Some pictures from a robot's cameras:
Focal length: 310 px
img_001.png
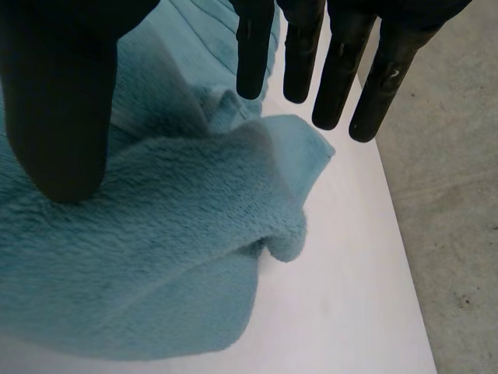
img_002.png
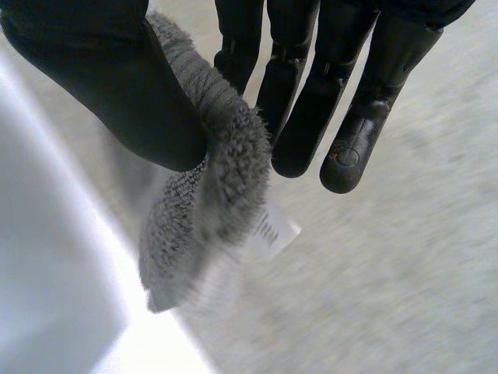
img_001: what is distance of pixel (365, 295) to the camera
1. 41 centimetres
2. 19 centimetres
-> 1. 41 centimetres
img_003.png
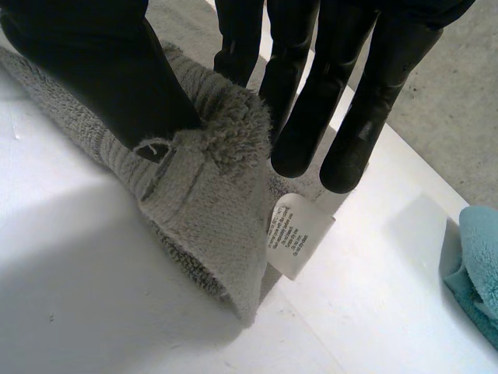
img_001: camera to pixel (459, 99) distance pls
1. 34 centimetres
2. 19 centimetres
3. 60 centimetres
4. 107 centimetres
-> 3. 60 centimetres
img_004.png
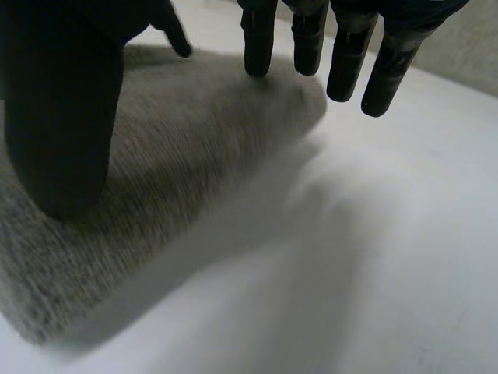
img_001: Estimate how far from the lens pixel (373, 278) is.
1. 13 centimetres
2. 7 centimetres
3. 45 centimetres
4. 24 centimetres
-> 3. 45 centimetres
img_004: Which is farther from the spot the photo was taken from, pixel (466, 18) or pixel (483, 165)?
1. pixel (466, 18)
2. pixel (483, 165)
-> 1. pixel (466, 18)
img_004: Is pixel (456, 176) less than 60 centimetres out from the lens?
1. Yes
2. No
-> 1. Yes
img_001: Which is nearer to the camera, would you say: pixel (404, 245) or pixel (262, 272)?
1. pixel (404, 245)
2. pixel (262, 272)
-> 2. pixel (262, 272)
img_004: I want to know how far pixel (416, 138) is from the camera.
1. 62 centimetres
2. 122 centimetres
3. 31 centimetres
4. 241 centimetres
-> 3. 31 centimetres
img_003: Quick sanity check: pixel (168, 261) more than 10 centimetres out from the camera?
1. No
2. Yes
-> 2. Yes
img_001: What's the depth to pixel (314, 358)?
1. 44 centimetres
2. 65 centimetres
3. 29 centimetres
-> 3. 29 centimetres
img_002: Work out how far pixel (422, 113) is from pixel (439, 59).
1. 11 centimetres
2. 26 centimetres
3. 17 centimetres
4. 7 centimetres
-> 1. 11 centimetres
